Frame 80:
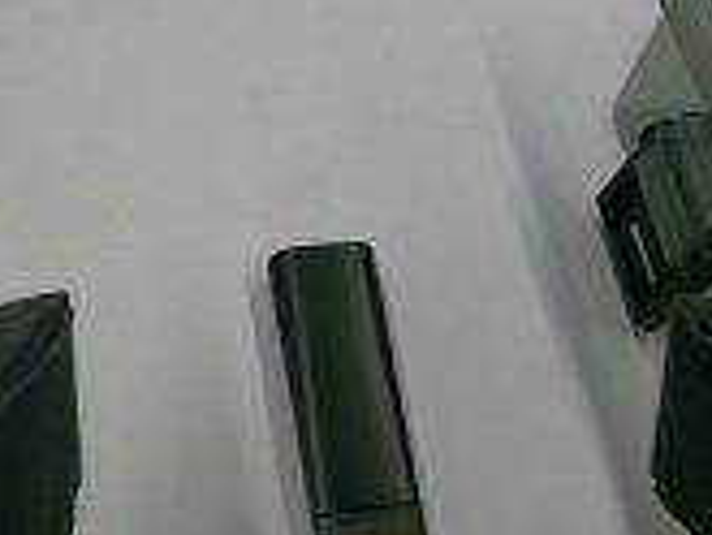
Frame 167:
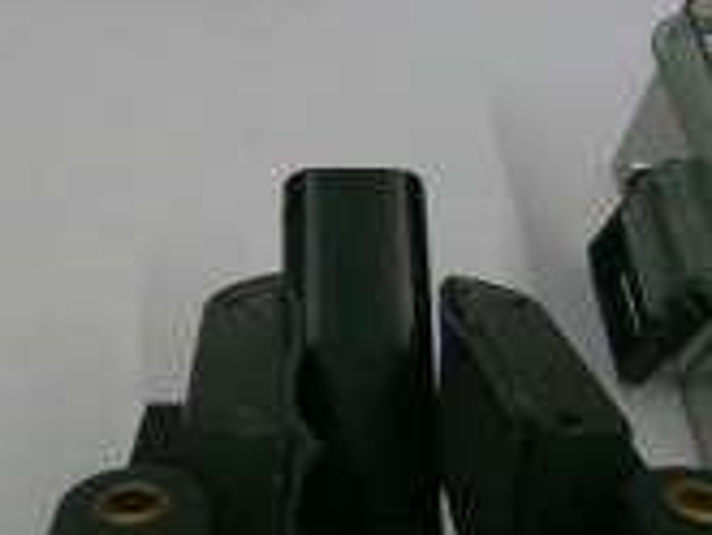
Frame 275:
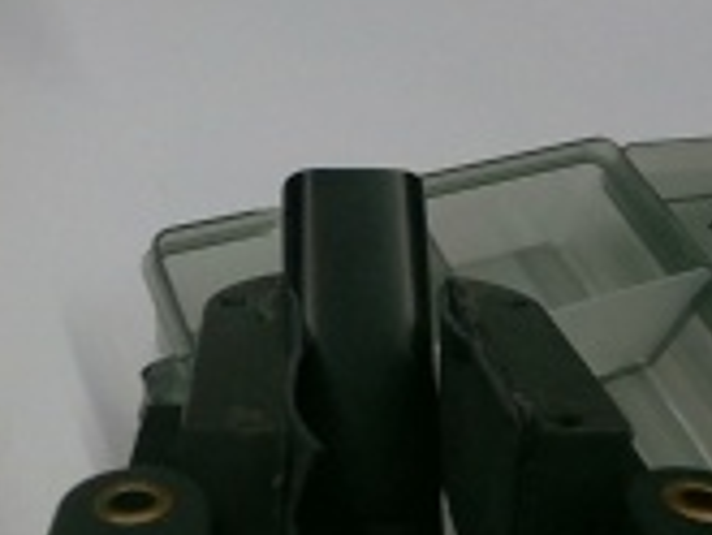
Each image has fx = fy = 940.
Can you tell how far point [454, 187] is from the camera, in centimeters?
24.4 cm

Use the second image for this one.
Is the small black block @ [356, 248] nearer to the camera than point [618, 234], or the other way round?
the small black block @ [356, 248]

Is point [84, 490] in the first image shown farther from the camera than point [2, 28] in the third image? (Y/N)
N

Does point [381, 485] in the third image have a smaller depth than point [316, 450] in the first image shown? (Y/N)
Y

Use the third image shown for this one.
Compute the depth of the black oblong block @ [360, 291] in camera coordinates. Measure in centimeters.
9.3 cm

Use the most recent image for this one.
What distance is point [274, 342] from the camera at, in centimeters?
8.6 cm

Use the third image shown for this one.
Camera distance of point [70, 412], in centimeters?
22.6 cm

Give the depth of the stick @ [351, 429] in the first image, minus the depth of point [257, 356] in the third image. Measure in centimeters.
6.0 cm

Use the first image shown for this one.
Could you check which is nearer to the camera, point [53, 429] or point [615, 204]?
point [53, 429]

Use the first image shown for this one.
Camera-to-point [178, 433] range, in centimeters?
14.9 cm

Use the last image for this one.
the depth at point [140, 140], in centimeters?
28.8 cm

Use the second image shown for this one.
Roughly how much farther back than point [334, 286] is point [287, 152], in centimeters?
9.0 cm

